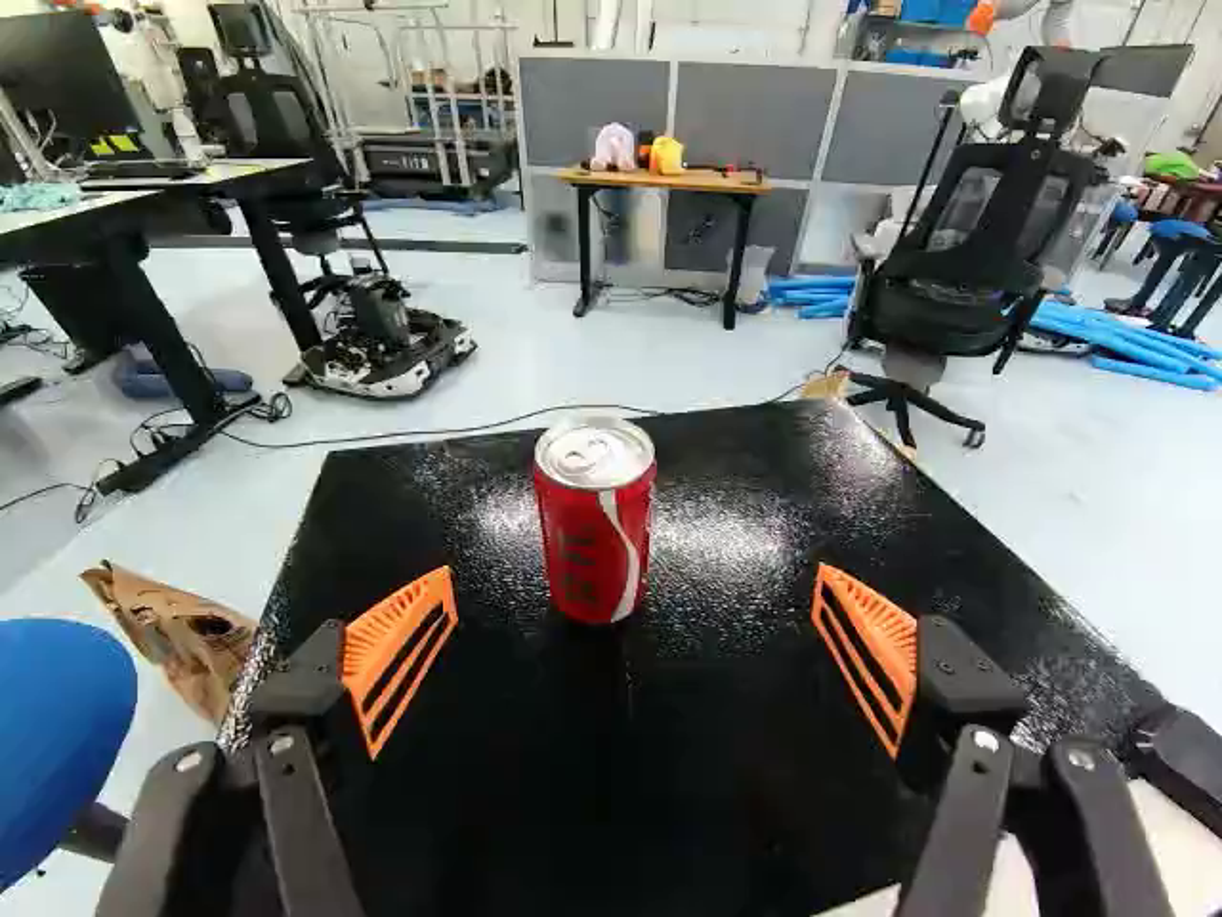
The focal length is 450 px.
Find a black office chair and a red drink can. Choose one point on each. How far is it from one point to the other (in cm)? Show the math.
Black office chair: pixel (982, 247), depth: about 132.9 cm
Red drink can: pixel (596, 518), depth: about 20.6 cm
Gap across the image: about 127.8 cm
Depth gap = 132.9 - 20.6 = 112.3 cm
Distance = sqrt(gap across the image^2 + depth gap^2) = sqrt(127.8^2 + 112.3^2) = 170.1 cm
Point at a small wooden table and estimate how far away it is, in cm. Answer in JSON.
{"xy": [657, 182], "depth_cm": 211.0}
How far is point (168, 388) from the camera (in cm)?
183.7
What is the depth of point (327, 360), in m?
1.85
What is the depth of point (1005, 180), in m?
1.19
